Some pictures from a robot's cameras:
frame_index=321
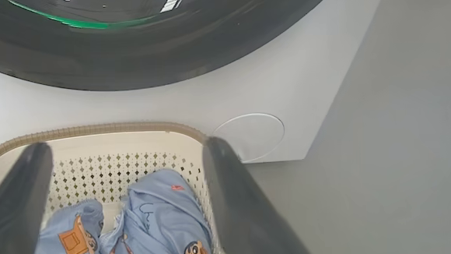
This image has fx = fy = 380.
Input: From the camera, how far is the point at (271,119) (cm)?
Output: 54.2 cm
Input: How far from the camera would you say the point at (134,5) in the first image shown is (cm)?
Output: 35.3 cm
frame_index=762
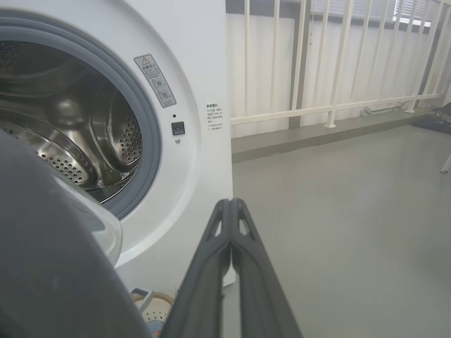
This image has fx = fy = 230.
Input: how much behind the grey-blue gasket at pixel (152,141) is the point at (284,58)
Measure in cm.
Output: 91.0 cm
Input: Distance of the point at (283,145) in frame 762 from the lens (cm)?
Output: 145.4 cm
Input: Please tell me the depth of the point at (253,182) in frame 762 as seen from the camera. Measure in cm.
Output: 114.6 cm
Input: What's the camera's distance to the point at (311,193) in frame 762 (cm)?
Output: 103.1 cm
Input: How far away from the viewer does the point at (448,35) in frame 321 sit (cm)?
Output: 98.8 cm
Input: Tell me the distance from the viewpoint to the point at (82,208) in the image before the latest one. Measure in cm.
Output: 45.9 cm
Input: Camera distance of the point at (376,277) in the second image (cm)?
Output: 63.3 cm
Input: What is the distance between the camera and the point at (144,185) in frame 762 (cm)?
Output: 42.7 cm
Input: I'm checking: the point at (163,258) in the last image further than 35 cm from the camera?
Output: yes
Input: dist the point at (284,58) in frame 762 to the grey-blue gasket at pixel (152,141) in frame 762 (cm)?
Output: 117.7 cm
